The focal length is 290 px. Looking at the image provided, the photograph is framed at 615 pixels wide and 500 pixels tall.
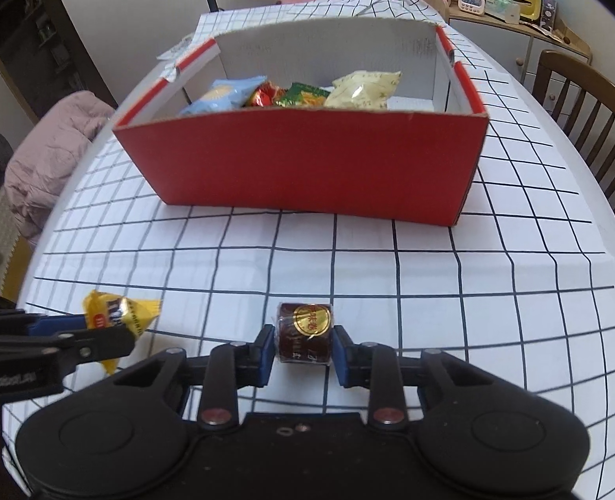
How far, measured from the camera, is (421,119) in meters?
0.140

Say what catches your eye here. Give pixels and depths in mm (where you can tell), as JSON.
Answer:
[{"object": "gold label", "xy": [304, 331], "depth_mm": 140}, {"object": "pink jacket", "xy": [49, 153]}]

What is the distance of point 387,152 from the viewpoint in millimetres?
170

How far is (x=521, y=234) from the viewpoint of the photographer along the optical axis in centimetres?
20.7

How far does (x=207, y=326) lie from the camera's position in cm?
21.1

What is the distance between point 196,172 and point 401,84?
270mm

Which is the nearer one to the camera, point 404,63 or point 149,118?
point 149,118

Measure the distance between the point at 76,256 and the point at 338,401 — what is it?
33.8cm

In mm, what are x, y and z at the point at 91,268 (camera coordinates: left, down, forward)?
(242, 17, 264)

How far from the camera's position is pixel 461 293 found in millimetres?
193

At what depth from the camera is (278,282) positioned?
221 millimetres

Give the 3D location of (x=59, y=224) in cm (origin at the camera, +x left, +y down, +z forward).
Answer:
(37.5, -4.4, 32.5)

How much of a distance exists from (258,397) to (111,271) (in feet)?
0.667

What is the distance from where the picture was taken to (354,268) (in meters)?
0.218

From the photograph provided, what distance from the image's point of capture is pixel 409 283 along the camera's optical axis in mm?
204

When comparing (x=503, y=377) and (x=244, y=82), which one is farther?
(x=244, y=82)

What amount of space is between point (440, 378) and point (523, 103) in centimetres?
45.3
